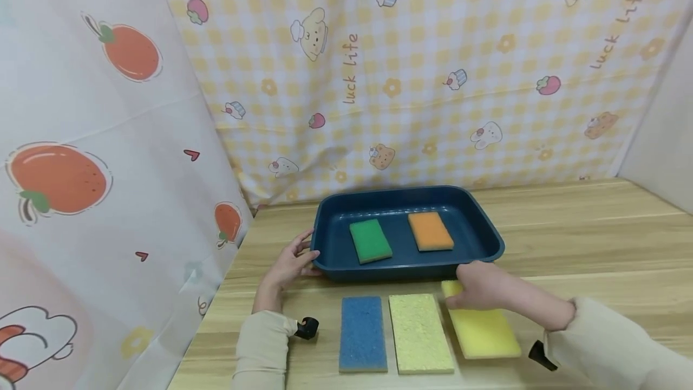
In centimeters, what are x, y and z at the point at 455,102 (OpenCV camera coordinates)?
(22.2, -21.7, 53.5)

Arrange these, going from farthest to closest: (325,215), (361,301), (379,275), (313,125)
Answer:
(325,215)
(313,125)
(379,275)
(361,301)

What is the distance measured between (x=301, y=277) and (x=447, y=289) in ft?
0.885

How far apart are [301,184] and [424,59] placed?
16.82 inches

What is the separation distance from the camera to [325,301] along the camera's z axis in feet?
1.464

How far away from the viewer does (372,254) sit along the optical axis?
51.4 centimetres

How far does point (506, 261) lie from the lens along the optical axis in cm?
49.7

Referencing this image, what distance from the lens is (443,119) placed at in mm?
553

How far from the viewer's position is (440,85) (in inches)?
19.93

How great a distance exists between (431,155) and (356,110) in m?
0.211

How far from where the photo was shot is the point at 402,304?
1.381ft

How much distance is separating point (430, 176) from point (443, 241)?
0.671ft

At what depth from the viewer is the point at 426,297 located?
1.411 ft

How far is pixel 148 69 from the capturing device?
0.398 metres

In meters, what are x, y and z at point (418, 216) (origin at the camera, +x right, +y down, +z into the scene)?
(0.156, 0.057, 0.581)

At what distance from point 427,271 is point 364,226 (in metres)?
0.176

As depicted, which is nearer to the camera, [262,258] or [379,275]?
[379,275]

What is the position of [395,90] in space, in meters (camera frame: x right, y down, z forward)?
(0.093, -0.240, 0.523)

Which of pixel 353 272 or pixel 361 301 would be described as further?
pixel 353 272

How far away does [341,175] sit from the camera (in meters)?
0.655

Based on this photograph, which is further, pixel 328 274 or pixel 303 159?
pixel 303 159

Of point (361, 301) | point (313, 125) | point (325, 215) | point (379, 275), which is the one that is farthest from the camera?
point (325, 215)

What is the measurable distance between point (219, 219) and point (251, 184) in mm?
144
